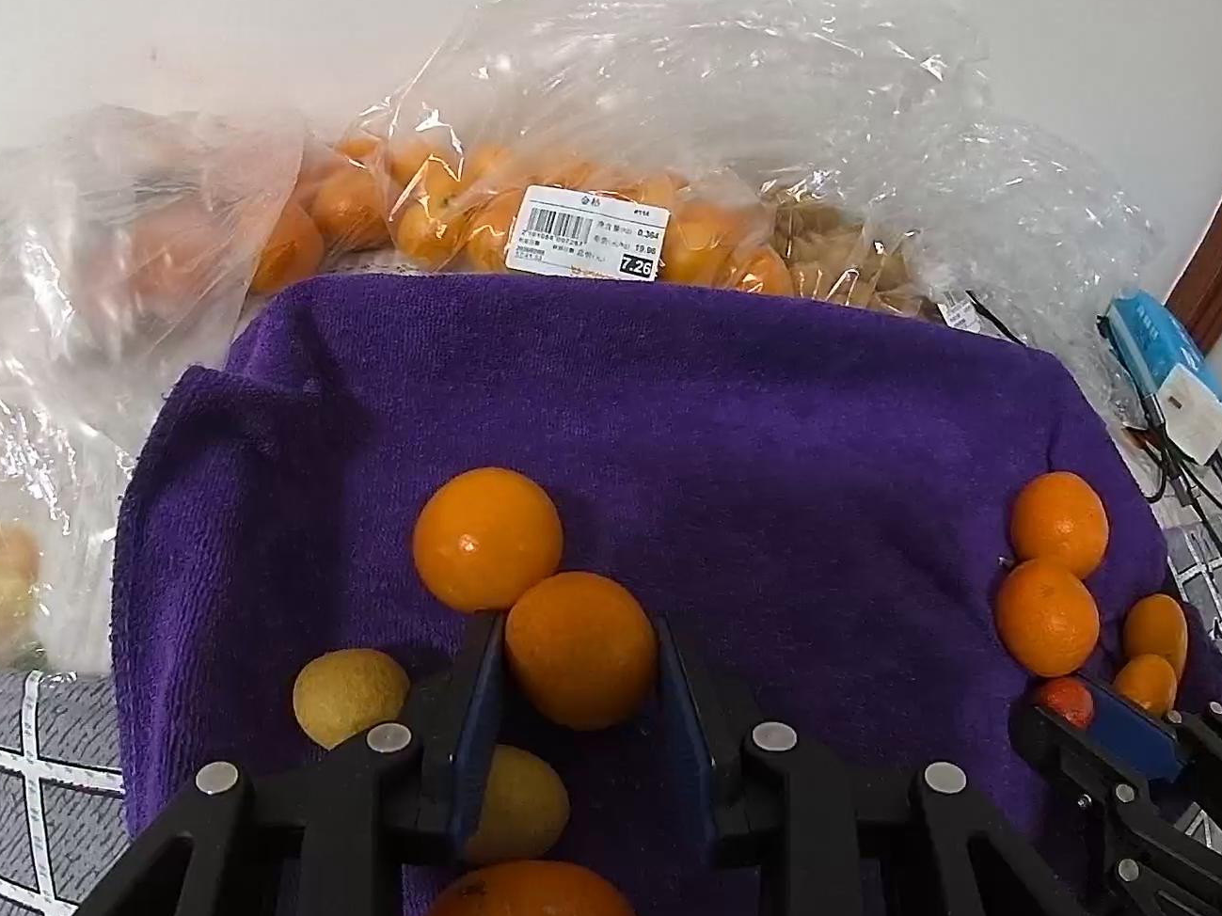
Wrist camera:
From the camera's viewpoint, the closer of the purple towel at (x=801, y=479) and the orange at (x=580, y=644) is the orange.
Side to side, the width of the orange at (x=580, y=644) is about 2.8 centimeters.
